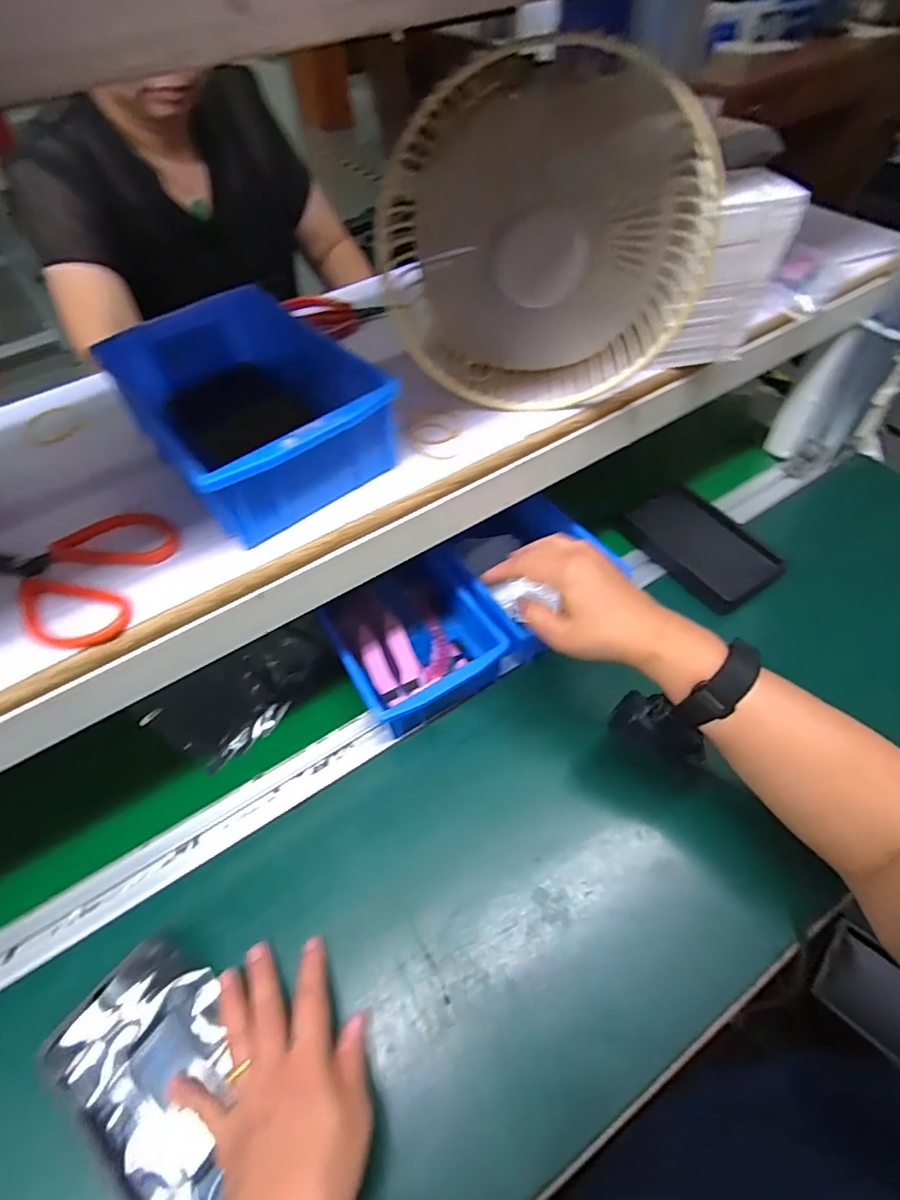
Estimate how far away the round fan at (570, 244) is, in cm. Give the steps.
Edge pixels: (553, 33), (553, 410)
Real span ≈ 24.5 cm
Span in pixels = 410 - 33 = 377 px
Focal length ≈ 550 px
Depth = focal length × real span / span in pixels = 550 × 24.5 / 377 = 35.7 cm
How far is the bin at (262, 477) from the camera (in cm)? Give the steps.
Edge pixels: (199, 301), (332, 503)
Real span ≈ 16.7 cm
Span in pixels = √((332 - 199)² + (503 - 301)²) = 242 px
Depth = focal length × real span / span in pixels = 550 × 16.7 / 242 = 38.0 cm
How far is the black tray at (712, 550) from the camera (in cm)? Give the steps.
Edge pixels: (642, 504), (758, 593)
Real span ≈ 16.2 cm
Span in pixels = √((758 - 642)² + (593 - 504)²) = 146 px
Depth = focal length × real span / span in pixels = 550 × 16.2 / 146 = 61.0 cm
